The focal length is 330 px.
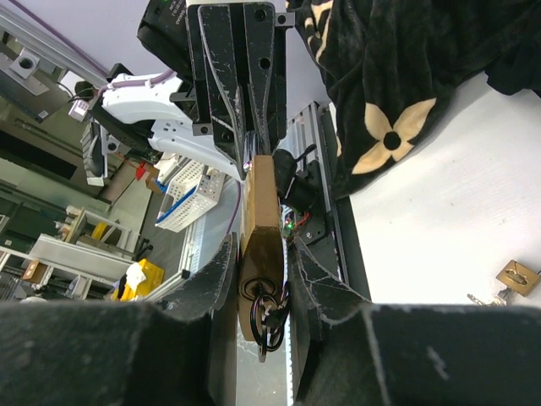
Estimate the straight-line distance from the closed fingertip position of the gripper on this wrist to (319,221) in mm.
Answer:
473

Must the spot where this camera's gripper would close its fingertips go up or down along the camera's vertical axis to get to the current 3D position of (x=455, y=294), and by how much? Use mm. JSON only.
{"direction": "down", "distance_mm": 90}

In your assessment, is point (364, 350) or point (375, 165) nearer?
point (364, 350)

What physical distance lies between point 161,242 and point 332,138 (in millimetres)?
3357

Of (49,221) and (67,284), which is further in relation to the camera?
(49,221)

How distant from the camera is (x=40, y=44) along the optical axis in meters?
0.709

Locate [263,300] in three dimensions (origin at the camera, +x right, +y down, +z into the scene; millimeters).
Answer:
(-2, 34, 117)

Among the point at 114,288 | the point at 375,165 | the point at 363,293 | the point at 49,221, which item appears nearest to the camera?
the point at 363,293

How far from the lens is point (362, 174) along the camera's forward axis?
1.843ft

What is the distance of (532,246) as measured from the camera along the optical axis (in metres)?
0.346

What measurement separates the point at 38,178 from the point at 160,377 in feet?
21.566

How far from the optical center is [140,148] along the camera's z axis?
1.836 ft

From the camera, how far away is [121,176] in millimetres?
6101

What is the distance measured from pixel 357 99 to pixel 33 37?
2.280ft

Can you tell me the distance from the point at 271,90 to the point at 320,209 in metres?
0.427

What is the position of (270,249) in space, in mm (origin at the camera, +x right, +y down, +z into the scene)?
(0, 15, 110)

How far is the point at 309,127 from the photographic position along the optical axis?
80.7 centimetres

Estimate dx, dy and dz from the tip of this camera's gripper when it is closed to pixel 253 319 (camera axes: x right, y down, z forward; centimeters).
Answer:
(-0.4, 2.3, -3.5)

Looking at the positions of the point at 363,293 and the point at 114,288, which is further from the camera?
the point at 114,288

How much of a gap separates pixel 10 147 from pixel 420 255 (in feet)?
21.413

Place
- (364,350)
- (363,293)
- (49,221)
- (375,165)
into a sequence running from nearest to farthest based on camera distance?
(364,350), (363,293), (375,165), (49,221)

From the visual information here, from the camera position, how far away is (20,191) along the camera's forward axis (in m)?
5.235

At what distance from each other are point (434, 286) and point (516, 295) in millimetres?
87

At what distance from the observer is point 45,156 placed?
5.415m

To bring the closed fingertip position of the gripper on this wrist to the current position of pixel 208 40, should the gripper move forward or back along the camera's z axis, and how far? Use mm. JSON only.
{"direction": "forward", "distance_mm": 68}

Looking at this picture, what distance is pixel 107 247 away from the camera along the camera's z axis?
13.787 ft

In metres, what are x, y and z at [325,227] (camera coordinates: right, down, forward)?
(0.098, 0.043, 0.593)
